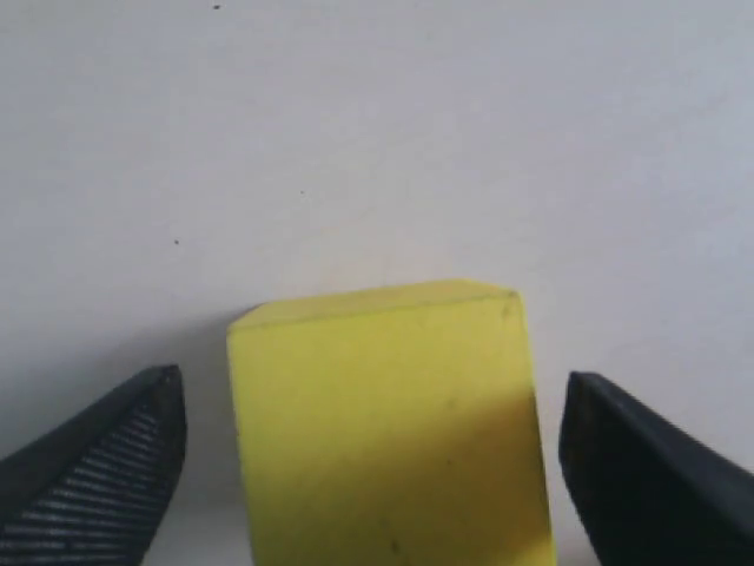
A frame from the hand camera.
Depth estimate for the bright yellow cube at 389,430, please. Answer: 111 millimetres.
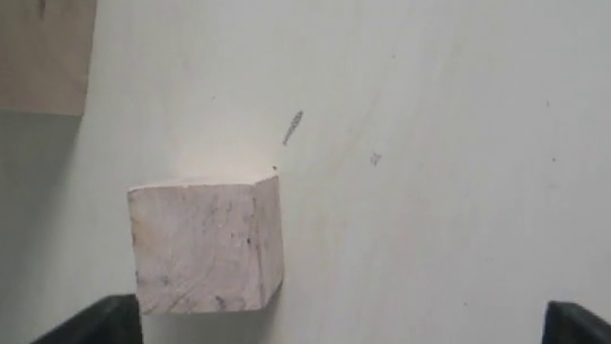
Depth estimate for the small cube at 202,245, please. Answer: 167 millimetres.
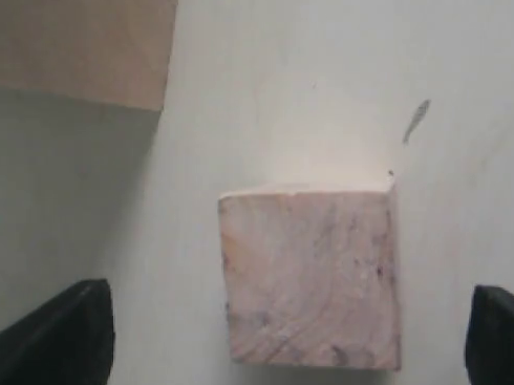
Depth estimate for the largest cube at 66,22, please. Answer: 115 millimetres.
